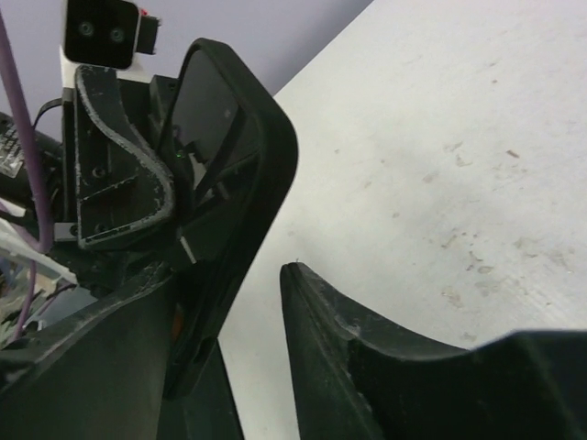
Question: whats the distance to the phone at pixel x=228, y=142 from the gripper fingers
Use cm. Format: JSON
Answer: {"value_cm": 5}

